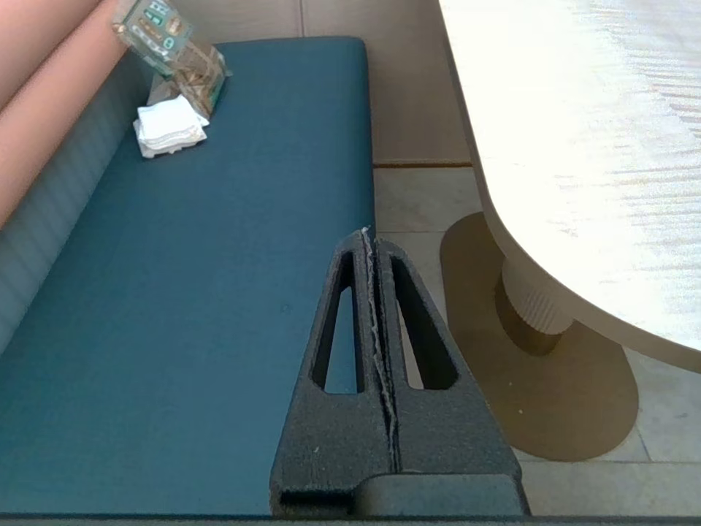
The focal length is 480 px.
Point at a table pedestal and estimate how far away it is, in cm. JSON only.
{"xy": [550, 370], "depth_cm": 109.7}
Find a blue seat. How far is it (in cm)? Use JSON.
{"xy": [125, 421], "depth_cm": 61.2}
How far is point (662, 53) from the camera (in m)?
0.520
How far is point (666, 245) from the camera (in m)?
0.334
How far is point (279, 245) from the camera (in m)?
0.806
